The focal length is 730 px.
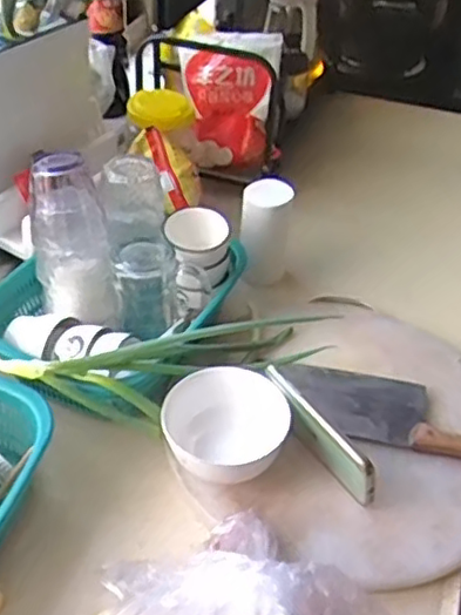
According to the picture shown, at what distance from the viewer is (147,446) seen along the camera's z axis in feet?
2.560

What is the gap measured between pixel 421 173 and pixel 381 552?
3.176 feet

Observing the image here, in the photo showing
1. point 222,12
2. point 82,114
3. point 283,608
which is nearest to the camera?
point 283,608

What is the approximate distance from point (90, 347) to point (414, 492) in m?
0.356

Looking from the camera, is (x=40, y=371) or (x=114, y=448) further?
(x=114, y=448)

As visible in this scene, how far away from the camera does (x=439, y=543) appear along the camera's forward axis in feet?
2.256

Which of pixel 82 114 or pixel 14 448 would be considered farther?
pixel 82 114

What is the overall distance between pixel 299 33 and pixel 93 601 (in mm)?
1108

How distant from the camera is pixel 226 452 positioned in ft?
2.282

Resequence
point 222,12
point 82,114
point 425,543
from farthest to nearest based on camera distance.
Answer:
point 222,12, point 82,114, point 425,543

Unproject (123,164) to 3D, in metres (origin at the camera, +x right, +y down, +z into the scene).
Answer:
(-0.123, -0.164, 0.837)

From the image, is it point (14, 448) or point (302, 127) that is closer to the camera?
point (14, 448)

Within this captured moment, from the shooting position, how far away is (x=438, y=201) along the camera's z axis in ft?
4.817

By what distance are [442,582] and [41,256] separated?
53.1 centimetres

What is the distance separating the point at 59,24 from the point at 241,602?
747 millimetres

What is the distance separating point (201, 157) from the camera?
3.782 feet

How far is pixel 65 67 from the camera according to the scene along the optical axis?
39.60 inches

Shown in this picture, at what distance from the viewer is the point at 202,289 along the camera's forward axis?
2.772ft

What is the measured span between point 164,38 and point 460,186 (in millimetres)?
664

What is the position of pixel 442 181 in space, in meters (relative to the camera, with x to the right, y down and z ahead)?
(0.424, -0.252, 1.457)

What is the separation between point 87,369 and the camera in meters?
0.702

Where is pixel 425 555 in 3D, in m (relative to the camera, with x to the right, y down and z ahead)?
(0.181, 0.230, 0.678)

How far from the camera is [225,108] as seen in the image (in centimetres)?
111.2
